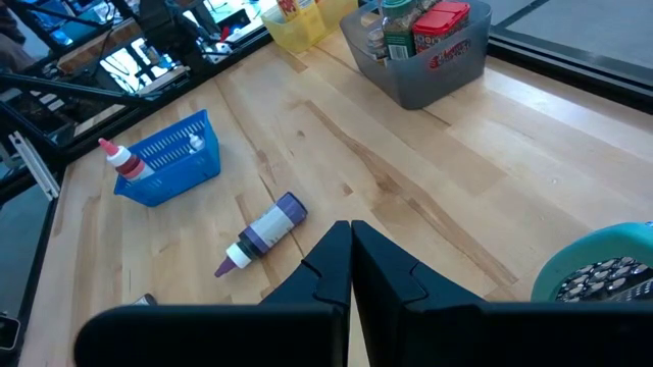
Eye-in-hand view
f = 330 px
Q: Distance from the spot at pixel [625, 113] to the spot at pixel [94, 160]?
A) 189.3 cm
B) 87.8 cm
A: B
Q: How far is it from the spot at pixel [570, 197] over to the spot at pixel [95, 141]?
A) 86.5 cm
B) 55.7 cm
A: A
Q: In this image, which is closer: the spot at pixel [344, 192] or the spot at pixel [94, 160]?
A) the spot at pixel [344, 192]
B) the spot at pixel [94, 160]
A: A
Q: Tell me if the spot at pixel [311, 146] is farther away than the spot at pixel [456, 137].
A) No
B) Yes
A: B
Q: How much is the distance from the spot at pixel [311, 146] to the spot at pixel [456, 137]?
A) 9.7 cm
B) 19.1 cm
C) 4.9 cm
A: B
Q: Depth estimate for the spot at pixel [95, 141], please.
A) 73.2 cm
B) 40.8 cm
A: A
Q: Estimate the distance between the camera and the spot at pixel [625, 113].
A) 32.8 cm
B) 15.9 cm
A: A
Q: What is the depth value of the spot at pixel [570, 197]?
A) 29.5 cm
B) 58.3 cm
A: A
